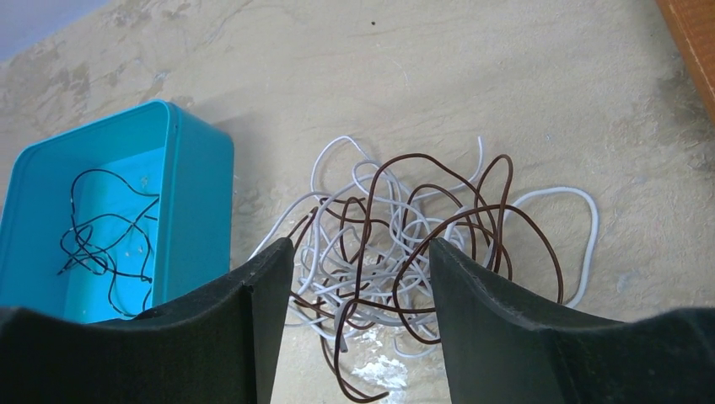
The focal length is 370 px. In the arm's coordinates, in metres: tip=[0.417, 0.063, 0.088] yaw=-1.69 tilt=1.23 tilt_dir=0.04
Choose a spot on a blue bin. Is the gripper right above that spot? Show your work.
Blue bin: at (167, 151)
Going straight down, the gripper lands at: (409, 267)
Gap right in the picture ≈ -0.144 m
Gap up in the picture ≈ 0.075 m
Picture right, in the arm's axes = (cos(yaw), sin(yaw)) = (cos(-1.69), sin(-1.69)) = (-0.119, -0.993)
Picture up, in the arm's axes = (-sin(yaw), cos(yaw)) = (0.993, -0.119)
Move = gap right × picture right + gap up × picture up = -0.144 × (-0.119, -0.993) + 0.075 × (0.993, -0.119) = (0.092, 0.134) m
Goal = tip + move = (0.417, 0.063) + (0.092, 0.134) = (0.509, 0.197) m
Length of the move = √(0.092² + 0.134²) = 0.163 m
Lined up (within 0.02 m)? 0.163 ≥ 0.02, so no
